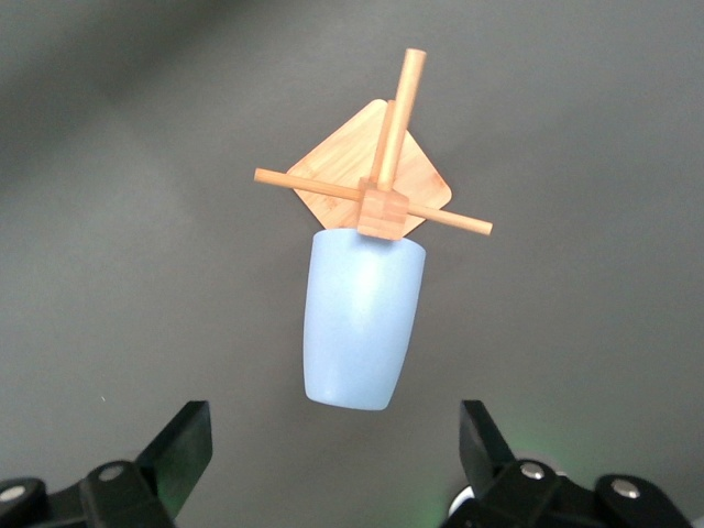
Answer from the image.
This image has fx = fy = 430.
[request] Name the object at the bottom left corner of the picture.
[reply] A black gripper finger
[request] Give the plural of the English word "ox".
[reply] Oxen
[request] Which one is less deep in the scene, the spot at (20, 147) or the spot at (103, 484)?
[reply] That would be the spot at (103, 484).
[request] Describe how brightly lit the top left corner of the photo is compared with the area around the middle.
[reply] Darker, in shadow
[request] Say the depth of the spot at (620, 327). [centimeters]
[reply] Somewhere near 60.8 cm.
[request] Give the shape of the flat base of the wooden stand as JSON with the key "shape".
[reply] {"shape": "square with rounded corners"}
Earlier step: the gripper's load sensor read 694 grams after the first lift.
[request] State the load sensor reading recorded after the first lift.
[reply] The load sensor read 694 grams after the first lift.
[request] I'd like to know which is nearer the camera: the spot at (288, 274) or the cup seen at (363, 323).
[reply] That's the cup seen at (363, 323).
